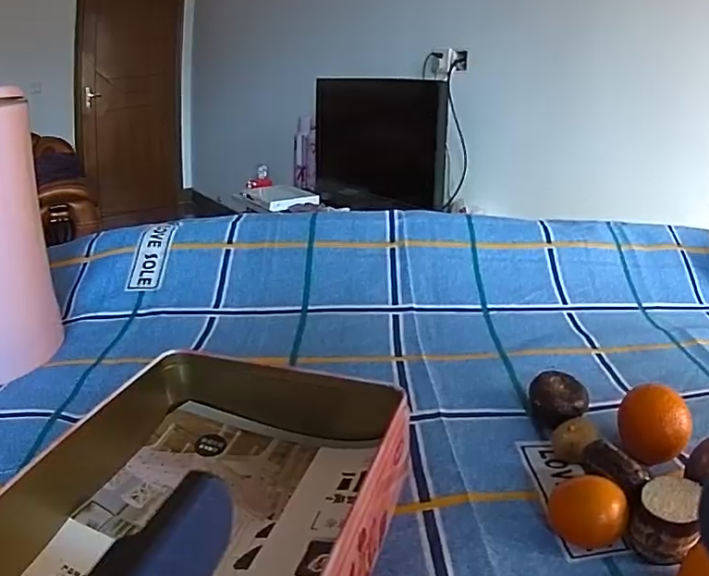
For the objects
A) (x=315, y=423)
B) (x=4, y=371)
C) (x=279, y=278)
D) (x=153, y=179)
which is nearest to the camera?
(x=315, y=423)

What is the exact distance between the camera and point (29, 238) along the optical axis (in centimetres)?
39.5

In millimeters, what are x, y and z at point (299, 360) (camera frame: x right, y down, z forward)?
(-41, 52, 409)

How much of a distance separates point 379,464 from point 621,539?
0.12 metres

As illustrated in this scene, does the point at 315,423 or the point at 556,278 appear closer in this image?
the point at 315,423

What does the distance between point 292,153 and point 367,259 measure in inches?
98.89

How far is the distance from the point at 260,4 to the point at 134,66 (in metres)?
1.51

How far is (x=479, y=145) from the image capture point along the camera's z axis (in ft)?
5.90

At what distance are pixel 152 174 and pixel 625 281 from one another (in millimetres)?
4407

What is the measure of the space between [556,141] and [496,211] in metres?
0.33

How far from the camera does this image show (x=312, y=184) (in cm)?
253.1

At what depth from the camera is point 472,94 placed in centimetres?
178.3

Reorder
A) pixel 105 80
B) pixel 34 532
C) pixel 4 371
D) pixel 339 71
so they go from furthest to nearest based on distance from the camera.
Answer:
pixel 105 80
pixel 339 71
pixel 4 371
pixel 34 532

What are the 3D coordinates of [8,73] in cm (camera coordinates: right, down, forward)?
(-260.6, -155.1, 337.2)

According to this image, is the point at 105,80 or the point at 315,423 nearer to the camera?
the point at 315,423

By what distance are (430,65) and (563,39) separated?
0.56 metres

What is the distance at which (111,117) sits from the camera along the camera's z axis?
4.02 meters

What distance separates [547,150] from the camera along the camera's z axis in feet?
5.15

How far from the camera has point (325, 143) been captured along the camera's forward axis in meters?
2.28

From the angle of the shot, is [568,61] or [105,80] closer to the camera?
[568,61]

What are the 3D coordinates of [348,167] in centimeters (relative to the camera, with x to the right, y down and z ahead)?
(-3.0, -46.4, 216.4)

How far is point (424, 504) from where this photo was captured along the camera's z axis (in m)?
0.27

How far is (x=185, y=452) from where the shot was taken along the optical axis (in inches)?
12.00
